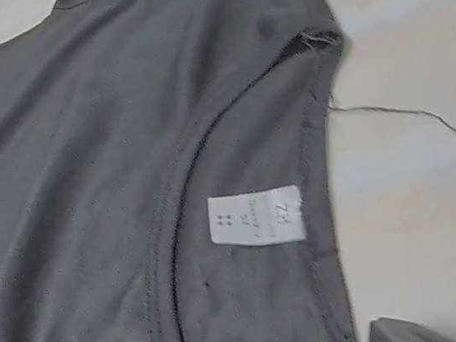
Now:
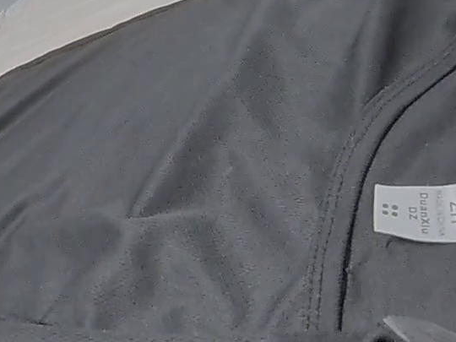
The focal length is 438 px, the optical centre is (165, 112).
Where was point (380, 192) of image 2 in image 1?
[213, 204]
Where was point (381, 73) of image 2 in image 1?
[201, 81]
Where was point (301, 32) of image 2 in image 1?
[132, 58]
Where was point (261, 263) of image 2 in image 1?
[127, 289]
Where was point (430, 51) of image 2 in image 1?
[247, 64]
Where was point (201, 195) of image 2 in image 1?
[65, 235]
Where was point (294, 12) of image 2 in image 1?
[124, 37]
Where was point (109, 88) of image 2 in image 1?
out of view
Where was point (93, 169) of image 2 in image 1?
out of view
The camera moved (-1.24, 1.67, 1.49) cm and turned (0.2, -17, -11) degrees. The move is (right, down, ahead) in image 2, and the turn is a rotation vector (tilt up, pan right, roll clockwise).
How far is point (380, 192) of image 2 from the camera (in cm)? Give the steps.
In image 1: (213, 204)
Lens distortion: too large to triangulate
Depth by eye ≈ 12.9 cm
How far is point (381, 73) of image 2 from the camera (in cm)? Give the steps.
In image 1: (201, 81)
Lens distortion: too large to triangulate
Depth by eye ≈ 17.2 cm
